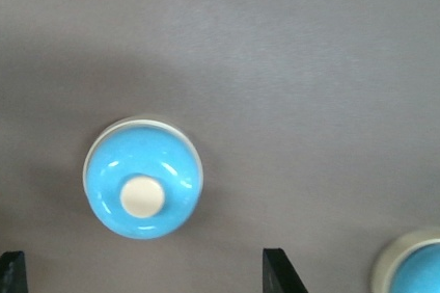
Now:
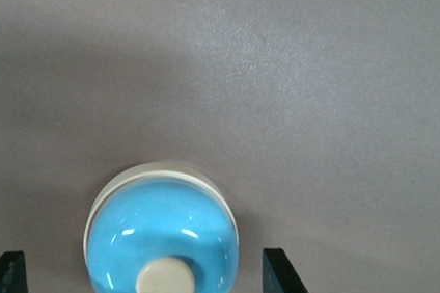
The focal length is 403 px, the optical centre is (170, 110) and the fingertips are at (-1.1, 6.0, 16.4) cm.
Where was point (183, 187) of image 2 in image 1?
[156, 131]
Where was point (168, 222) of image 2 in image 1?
[144, 155]
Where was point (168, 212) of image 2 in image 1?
[144, 148]
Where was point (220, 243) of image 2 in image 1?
[185, 171]
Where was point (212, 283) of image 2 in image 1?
[179, 197]
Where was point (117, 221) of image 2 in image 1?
[106, 158]
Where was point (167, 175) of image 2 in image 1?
[144, 122]
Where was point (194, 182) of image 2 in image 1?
[166, 128]
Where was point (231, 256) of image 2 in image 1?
[194, 180]
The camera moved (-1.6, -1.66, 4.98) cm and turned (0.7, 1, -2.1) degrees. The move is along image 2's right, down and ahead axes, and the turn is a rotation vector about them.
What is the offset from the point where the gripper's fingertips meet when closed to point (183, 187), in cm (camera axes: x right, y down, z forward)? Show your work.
In image 1: (156, 131)
Lens distortion: small
Corrected for the turn = (156, 131) rotated by (-0.7, -1, 2.1) degrees = (148, 135)
Disparity in y = 135 - 187 = -52 px
Pixels from centre = 135 - 110 = 25 px
Depth = (focal length · move down - pixels from centre · move ahead) / disparity = (403 · (-1.66) - 25 · 4.98) / (-52) = (-668.98 - 124.5) / (-52) = -793.48 / (-52) = 15.3 cm
Right of the camera = (x - centre x) · depth / focal length = (183 - 170) · 15.3 / 403 = 0.5 cm
Down from the camera = (y - centre y) · depth / focal length = (187 - 110) · 15.3 / 403 = 2.9 cm
Offset = (right, down, depth) - fingertips = (0.5, 2.9, 15.3) - (-1.1, 6.0, 16.4) = (1.6, -3.1, -1.1) cm
Between the fingers? no
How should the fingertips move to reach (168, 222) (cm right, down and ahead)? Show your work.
In image 1: (144, 155)
Lens distortion: small
Corrected for the turn = (144, 155) rotated by (-0.7, -1, 2.1) degrees = (135, 159)
Disparity in y = 159 - 222 = -63 px
Pixels from centre = 159 - 110 = 49 px
Depth = (focal length · move down - pixels from centre · move ahead) / disparity = (403 · (-1.66) - 49 · 4.98) / (-63) = (-668.98 - 244.02) / (-63) = -913 / (-63) = 14.5 cm
Right of the camera = (x - centre x) · depth / focal length = (168 - 170) · 14.5 / 403 = -0.1 cm
Down from the camera = (y - centre y) · depth / focal length = (222 - 110) · 14.5 / 403 = 4.0 cm
Offset = (right, down, depth) - fingertips = (-0.1, 4.0, 14.5) - (-1.1, 6.0, 16.4) = (1.0, -2.0, -1.9) cm
Between the fingers? no
